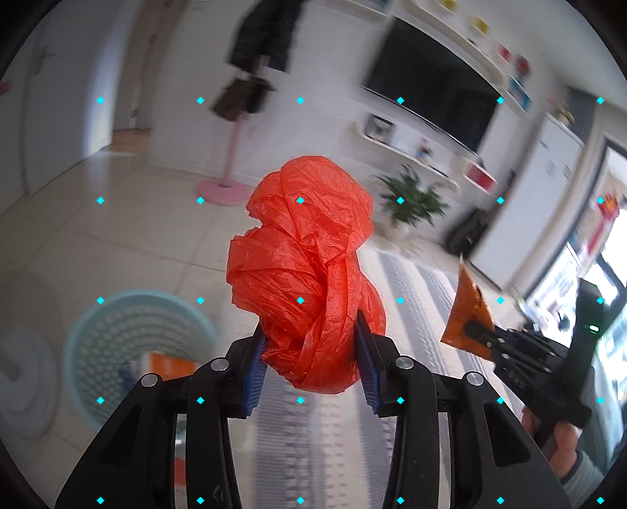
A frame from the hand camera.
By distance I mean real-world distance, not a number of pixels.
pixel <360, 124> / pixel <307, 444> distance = 5.6ft
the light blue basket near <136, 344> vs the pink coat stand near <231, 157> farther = the pink coat stand
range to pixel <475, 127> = 4.5ft
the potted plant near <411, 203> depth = 4.7ft
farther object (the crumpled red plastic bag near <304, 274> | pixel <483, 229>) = pixel <483, 229>
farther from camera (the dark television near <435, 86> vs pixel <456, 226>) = pixel <456, 226>
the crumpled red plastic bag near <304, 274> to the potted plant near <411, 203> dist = 5.0ft
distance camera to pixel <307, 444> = 0.6ft
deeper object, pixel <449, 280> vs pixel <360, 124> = pixel <360, 124>
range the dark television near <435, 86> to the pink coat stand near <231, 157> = 4.8ft
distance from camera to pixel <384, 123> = 4.7ft
